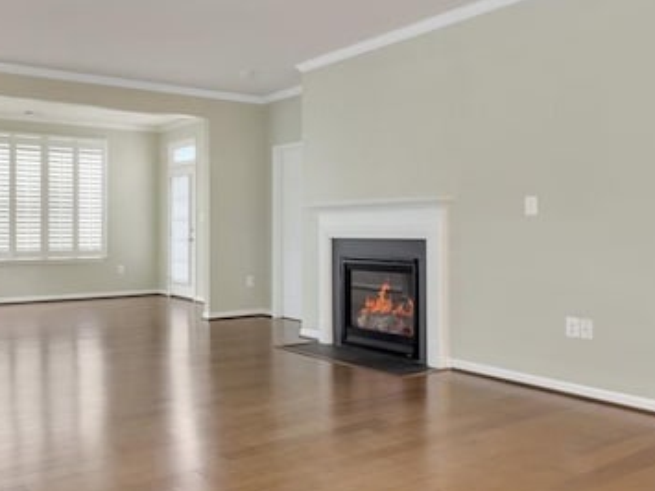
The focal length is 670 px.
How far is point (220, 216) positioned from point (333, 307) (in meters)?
2.21

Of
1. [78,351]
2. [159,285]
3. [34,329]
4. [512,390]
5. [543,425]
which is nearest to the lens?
[543,425]

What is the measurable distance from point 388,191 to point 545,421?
7.92ft

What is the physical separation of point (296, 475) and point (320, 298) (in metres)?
3.44

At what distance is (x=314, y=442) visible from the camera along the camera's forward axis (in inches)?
134

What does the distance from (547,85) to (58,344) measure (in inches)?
182

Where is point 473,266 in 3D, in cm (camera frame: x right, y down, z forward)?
(105, 15, 501)

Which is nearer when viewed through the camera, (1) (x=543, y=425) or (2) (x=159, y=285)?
(1) (x=543, y=425)

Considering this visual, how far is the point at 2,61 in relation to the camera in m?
6.06

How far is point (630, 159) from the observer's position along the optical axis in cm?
408

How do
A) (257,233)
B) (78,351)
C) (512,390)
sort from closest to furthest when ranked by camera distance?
1. (512,390)
2. (78,351)
3. (257,233)

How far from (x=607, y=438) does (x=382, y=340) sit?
7.87 ft

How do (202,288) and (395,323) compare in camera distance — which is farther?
(202,288)

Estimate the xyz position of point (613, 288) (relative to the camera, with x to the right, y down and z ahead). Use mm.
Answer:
(1692, 249, 4195)

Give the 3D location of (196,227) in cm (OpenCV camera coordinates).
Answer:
(-187, -25, 938)

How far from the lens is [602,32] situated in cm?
418

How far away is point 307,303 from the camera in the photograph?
6.73 metres

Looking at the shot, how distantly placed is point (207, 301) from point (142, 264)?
298 centimetres

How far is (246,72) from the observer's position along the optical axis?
6767 millimetres

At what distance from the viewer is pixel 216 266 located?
7773 millimetres

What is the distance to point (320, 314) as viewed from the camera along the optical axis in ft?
21.1

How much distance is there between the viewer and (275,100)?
793cm

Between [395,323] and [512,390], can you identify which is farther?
[395,323]
